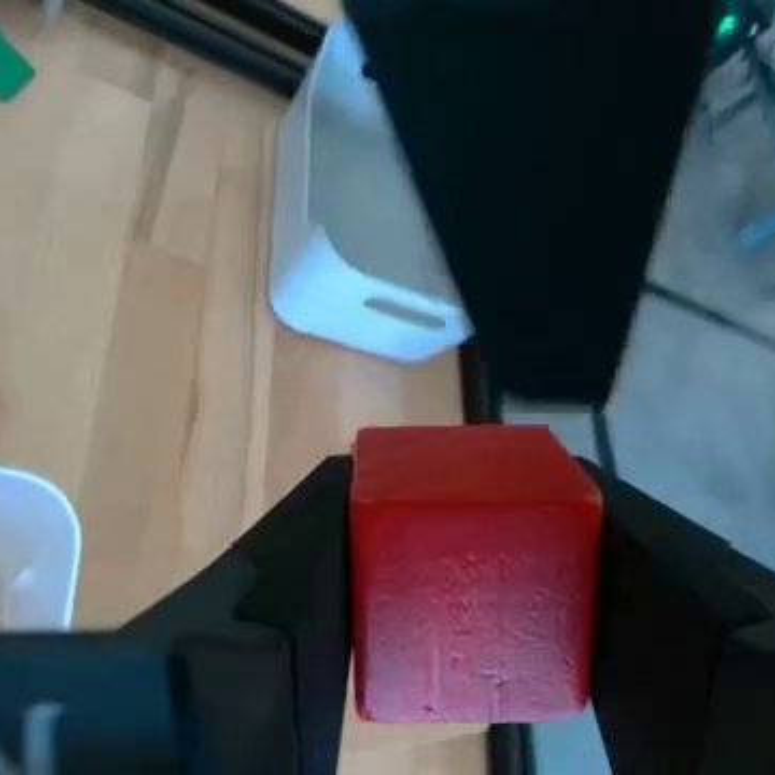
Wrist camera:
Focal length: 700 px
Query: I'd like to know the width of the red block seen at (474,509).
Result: 1 inch
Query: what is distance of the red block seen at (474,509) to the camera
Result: 3 inches
